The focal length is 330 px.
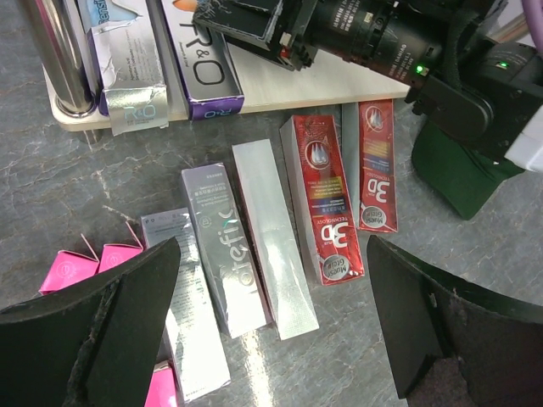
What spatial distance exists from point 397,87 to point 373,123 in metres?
0.055

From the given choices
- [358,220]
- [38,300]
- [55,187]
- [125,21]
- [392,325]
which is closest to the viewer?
[38,300]

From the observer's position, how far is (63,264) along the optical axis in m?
0.273

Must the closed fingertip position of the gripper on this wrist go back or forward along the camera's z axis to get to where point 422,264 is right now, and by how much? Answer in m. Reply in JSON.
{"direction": "back", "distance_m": 0.041}

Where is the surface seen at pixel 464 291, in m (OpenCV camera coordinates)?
(0.049, 0.022, 0.085)

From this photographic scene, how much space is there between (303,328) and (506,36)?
1.322 feet

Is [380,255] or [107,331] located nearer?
[107,331]

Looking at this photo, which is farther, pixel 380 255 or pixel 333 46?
pixel 333 46

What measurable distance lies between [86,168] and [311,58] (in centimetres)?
24.6

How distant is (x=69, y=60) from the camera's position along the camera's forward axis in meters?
0.216

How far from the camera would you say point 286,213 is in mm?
330

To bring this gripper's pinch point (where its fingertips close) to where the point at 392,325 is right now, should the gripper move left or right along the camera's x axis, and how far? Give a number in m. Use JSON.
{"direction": "right", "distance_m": 0.043}

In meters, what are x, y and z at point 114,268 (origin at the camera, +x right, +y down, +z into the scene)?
(-0.053, 0.021, 0.108)

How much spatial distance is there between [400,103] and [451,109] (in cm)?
29.6

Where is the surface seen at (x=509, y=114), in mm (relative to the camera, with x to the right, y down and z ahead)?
(155, -60, 219)

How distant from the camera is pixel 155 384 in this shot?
0.922 feet

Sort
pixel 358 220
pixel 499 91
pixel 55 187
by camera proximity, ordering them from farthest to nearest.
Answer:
pixel 358 220
pixel 55 187
pixel 499 91

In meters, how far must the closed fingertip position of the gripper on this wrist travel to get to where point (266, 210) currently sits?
0.178

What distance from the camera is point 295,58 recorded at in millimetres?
290

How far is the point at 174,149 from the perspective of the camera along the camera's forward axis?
366 millimetres

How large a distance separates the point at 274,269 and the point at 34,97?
291 millimetres

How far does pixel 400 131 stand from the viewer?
49.7 cm

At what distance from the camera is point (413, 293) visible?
98 mm

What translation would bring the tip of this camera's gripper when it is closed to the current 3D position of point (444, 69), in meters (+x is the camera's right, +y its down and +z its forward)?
(0.117, -0.112, 0.077)

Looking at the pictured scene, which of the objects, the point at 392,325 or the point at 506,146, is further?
the point at 506,146

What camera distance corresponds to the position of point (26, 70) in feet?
1.077

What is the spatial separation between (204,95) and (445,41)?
18.5 centimetres
